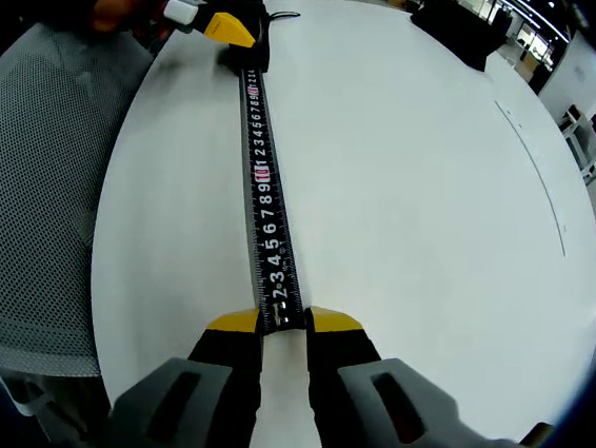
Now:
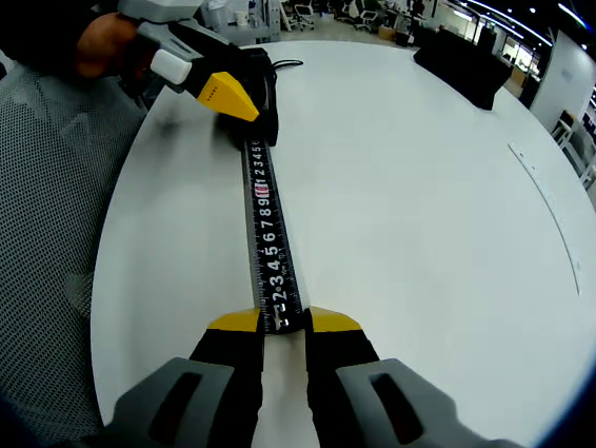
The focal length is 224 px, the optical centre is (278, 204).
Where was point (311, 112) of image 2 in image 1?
[302, 51]
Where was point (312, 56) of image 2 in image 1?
[311, 9]
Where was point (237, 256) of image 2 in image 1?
[228, 151]
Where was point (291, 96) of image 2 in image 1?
[285, 39]
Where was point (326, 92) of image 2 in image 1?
[319, 37]
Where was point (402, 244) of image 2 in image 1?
[374, 150]
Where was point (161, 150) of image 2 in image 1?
[167, 83]
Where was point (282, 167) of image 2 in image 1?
[272, 88]
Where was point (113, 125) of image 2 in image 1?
[124, 67]
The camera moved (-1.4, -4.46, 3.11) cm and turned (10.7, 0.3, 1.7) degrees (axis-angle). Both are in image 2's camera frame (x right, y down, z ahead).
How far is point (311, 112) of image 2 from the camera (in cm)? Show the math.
Match in image 1: (302, 51)
Lens distortion: too large to triangulate
Depth ≈ 24.4 cm
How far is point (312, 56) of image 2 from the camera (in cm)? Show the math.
Match in image 1: (311, 9)
Lens distortion: too large to triangulate
Depth ≈ 37.1 cm
